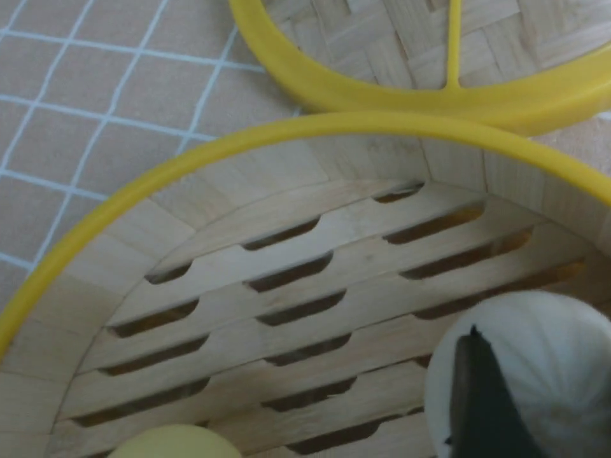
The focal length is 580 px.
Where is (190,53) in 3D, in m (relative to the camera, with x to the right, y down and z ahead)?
(-0.056, -0.086, 0.288)

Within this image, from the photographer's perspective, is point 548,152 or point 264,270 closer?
point 548,152

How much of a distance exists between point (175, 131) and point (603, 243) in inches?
7.47

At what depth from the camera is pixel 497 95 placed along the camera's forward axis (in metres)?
0.20

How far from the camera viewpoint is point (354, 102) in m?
0.22

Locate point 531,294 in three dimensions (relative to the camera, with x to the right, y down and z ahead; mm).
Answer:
(55, 16, 138)

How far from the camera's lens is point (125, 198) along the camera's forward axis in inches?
7.10

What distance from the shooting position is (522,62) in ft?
0.67

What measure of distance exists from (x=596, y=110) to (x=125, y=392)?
19.2 cm

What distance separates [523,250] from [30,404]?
0.17 m

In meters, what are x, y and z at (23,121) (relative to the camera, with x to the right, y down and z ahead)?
(-0.147, -0.056, 0.310)

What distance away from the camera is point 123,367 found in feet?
0.68

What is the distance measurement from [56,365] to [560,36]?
20.7 centimetres

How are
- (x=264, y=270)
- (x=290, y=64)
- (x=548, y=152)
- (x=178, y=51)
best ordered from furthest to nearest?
(x=178, y=51) > (x=290, y=64) > (x=264, y=270) > (x=548, y=152)

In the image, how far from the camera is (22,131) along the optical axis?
12.12 inches

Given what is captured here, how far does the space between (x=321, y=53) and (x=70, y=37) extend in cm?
16.0

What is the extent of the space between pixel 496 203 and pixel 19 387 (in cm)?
16.1

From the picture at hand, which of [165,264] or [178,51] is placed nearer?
[165,264]

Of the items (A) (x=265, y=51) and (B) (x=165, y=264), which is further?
(A) (x=265, y=51)

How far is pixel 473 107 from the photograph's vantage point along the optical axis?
0.20m

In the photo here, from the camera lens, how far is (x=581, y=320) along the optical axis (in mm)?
128

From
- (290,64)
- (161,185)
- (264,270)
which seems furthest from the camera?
(290,64)

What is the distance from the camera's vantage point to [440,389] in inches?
5.50
